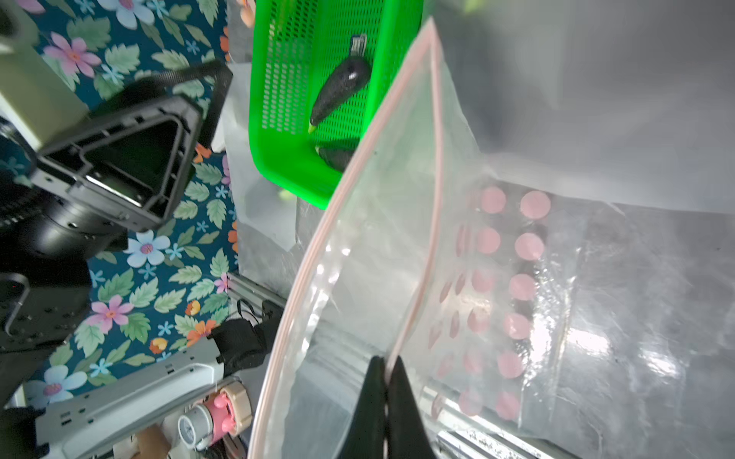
Give me the depth of point x=652, y=253. A rough figure will do. Tell me briefly.
22 cm.
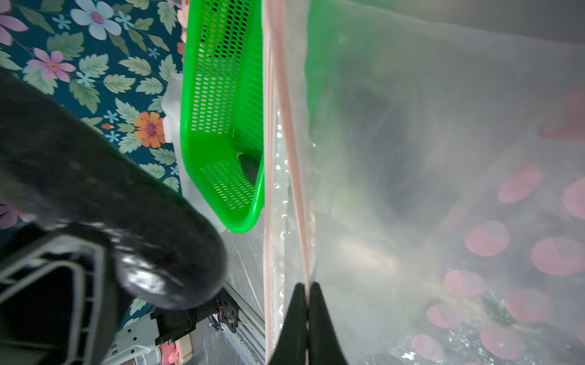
Give me the depth of point x=167, y=107. A rough figure will do. Tell me briefly.
51 cm.
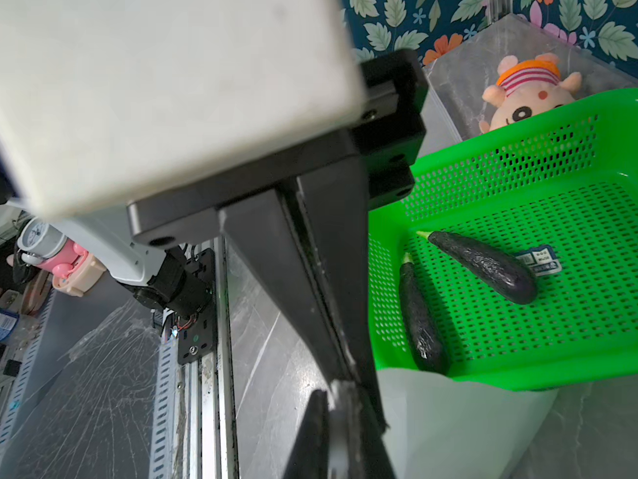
Give me the depth of point x=536, y=357. A rough figure will do. Tell me briefly.
35 cm.
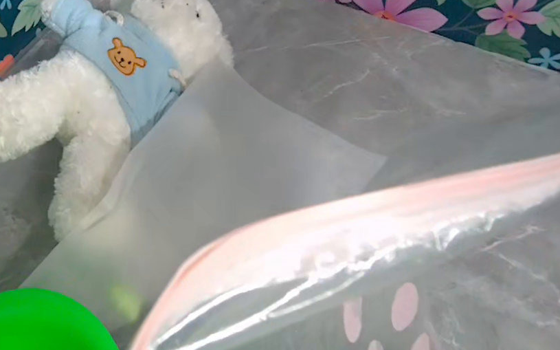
Give me the depth of point x=143, y=108. A rough figure will do. Tell me briefly.
41 cm.
